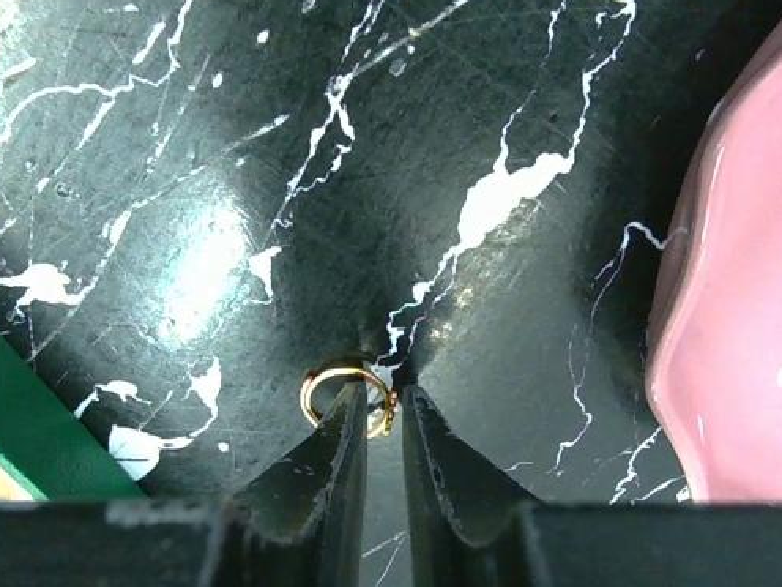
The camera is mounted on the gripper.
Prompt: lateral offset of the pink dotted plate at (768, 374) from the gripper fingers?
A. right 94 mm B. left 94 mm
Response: A

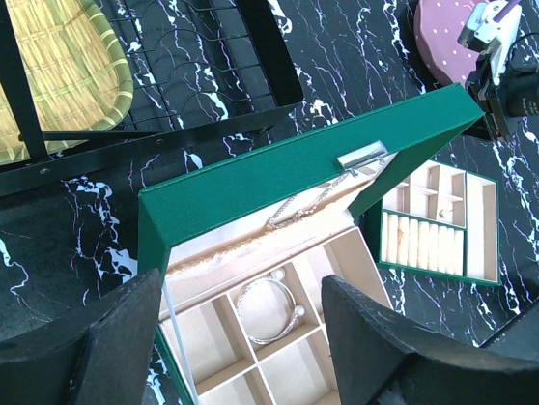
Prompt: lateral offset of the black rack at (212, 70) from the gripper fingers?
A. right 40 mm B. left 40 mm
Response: B

